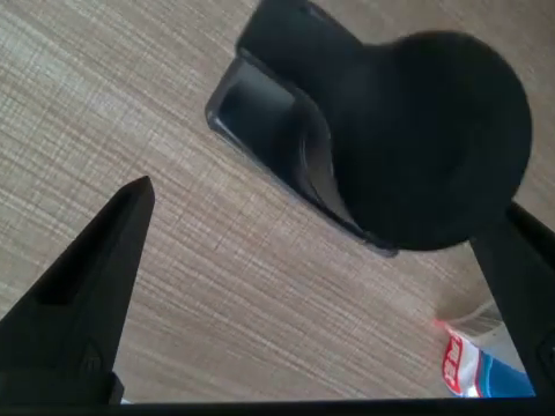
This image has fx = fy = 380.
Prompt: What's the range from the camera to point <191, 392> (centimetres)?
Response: roughly 20.9 cm

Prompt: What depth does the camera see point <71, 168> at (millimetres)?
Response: roughly 171 mm

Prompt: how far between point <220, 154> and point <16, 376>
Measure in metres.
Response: roughly 0.136 m

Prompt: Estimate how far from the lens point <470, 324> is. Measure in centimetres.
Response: roughly 23.3 cm

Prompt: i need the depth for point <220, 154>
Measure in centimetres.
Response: roughly 18.5 cm

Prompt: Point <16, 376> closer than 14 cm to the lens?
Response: yes

